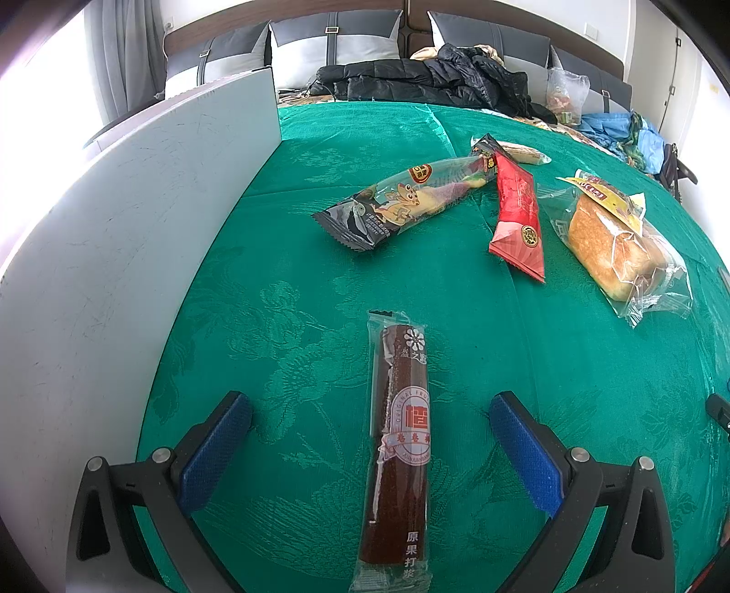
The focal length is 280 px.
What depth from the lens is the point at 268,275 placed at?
0.151 m

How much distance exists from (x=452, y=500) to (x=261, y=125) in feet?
1.047

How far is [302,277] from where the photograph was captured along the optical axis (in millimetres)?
150

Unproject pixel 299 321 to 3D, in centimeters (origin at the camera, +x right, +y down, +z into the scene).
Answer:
(-3.4, 0.4, 13.4)

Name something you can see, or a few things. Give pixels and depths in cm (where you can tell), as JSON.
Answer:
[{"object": "long dark-brown fruit roll", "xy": [401, 438], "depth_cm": 8.6}, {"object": "frog-print snack pack", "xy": [401, 200], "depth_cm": 16.4}, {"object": "wrapped bread loaf", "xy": [611, 246]}, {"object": "black jacket", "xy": [424, 77], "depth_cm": 65.8}, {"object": "red packet", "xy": [518, 214], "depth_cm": 15.0}, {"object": "green cloth", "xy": [524, 342], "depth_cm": 12.5}]

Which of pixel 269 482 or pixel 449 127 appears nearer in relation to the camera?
pixel 269 482

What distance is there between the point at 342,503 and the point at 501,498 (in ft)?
0.205

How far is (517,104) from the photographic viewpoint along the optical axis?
63.0 centimetres

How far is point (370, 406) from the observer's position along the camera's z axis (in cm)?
11.0

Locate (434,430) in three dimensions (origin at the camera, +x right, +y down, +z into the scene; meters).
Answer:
(0.026, 0.047, 0.104)

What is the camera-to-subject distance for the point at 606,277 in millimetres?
135

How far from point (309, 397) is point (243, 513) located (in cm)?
5.8

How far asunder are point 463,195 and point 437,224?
0.147 feet

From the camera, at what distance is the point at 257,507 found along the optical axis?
8.4 cm

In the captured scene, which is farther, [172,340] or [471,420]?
[172,340]

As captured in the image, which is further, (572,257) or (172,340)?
(572,257)

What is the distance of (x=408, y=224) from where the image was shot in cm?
16.1

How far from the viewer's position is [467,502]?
8.5cm
